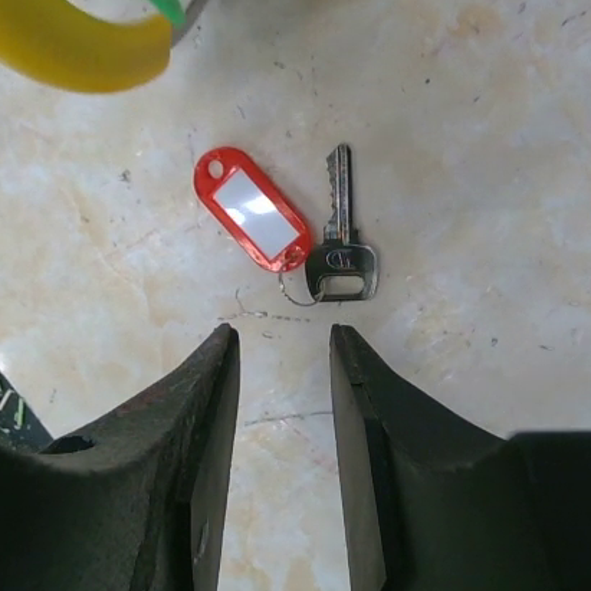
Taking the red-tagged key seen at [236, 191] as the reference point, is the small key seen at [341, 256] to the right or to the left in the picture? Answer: right
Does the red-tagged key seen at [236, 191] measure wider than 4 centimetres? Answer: no
